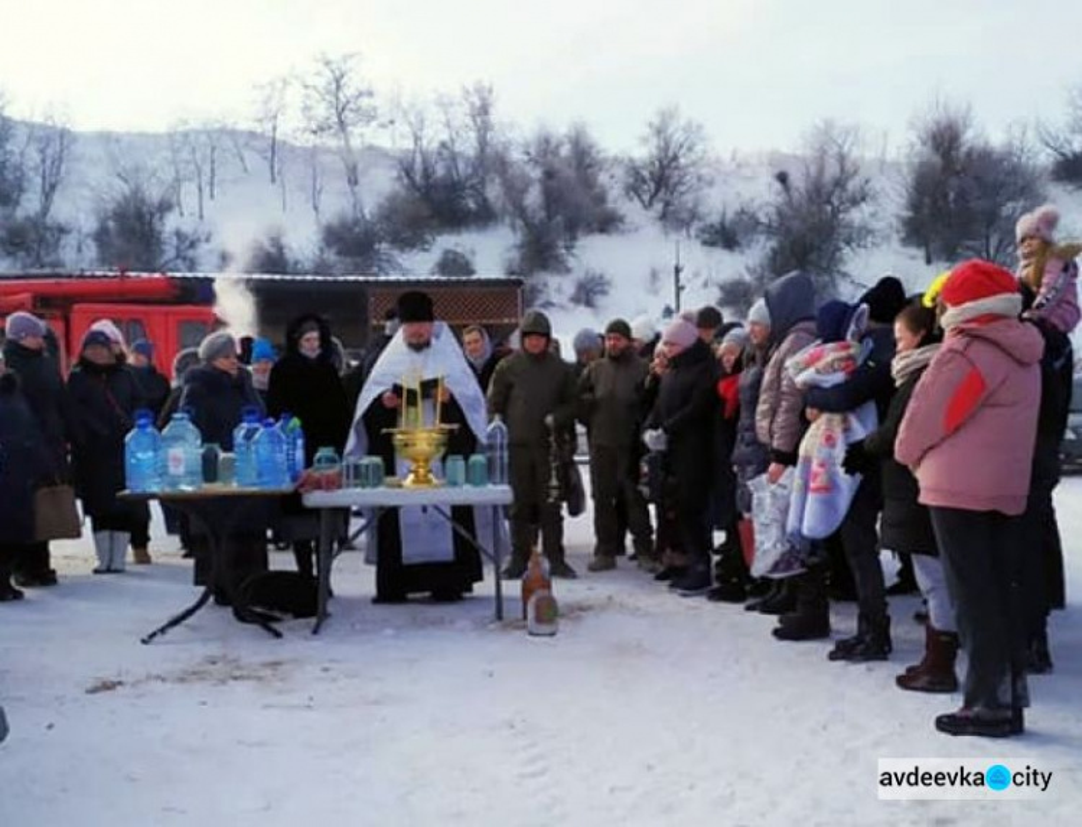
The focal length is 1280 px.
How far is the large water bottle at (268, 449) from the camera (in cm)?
641.0
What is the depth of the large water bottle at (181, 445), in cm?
632.4
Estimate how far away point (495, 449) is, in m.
7.209
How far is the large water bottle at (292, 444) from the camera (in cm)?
665.2
